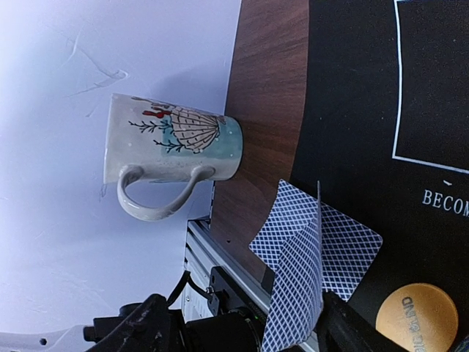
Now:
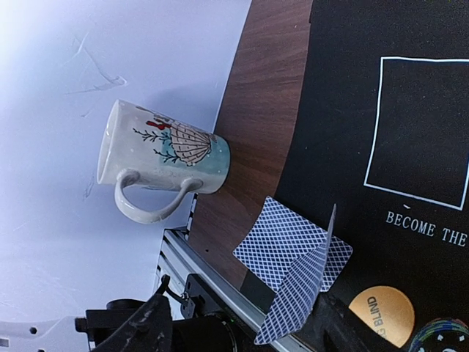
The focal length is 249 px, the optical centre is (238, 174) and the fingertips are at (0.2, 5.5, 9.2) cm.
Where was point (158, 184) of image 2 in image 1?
[166, 176]
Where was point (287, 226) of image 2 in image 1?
[305, 213]
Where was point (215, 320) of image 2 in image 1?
[236, 317]
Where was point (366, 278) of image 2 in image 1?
[399, 274]
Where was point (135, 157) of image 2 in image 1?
[135, 151]
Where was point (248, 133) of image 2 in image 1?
[259, 110]
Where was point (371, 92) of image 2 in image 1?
[388, 42]
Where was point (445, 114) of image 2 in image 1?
out of view
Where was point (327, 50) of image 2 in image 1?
[331, 2]
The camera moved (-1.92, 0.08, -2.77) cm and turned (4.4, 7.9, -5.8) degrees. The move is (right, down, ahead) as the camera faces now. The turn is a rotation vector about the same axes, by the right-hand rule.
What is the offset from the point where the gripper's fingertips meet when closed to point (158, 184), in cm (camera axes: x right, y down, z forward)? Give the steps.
Match in image 1: (166, 176)
Lens distortion: small
Without the rotation = (166, 176) rotated by (-4.4, -7.9, 5.8) degrees = (126, 186)
Shift in x = 126 - 158 = -32 px
Pixels from centre = 126 - 238 = -112 px
Depth = (focal length × move right - pixels from centre × move ahead) / shift = (249 × (-1.92) - (-112) × (-2.77)) / (-32) = (-478.08 - 310.24) / (-32) = -788.32 / (-32) = 24.6 cm
Right of the camera ≈ -8.1 cm
Down from the camera ≈ 1.0 cm
From the fingertips = (right, down, depth) - fingertips = (-8.1, 1.0, 24.6) - (0.2, 5.5, 9.2) = (-8.3, -4.5, 15.4) cm
Would closing now pinch that exact spot? no
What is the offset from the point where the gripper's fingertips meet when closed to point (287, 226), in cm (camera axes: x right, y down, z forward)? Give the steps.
Match in image 1: (305, 213)
Lens distortion: small
Without the rotation = (305, 213) rotated by (-4.4, -7.9, 5.8) degrees = (265, 236)
Shift in x = 265 - 287 = -22 px
Pixels from centre = 265 - 238 = 27 px
Depth = (focal length × move right - pixels from centre × move ahead) / shift = (249 × (-1.92) - 27 × (-2.77)) / (-22) = (-478.08 - (-74.79)) / (-22) = -403.29 / (-22) = 18.3 cm
Right of the camera ≈ 3.7 cm
Down from the camera ≈ 4.0 cm
From the fingertips = (right, down, depth) - fingertips = (3.7, 4.0, 18.3) - (0.2, 5.5, 9.2) = (3.5, -1.5, 9.1) cm
Would closing now pinch that exact spot? no
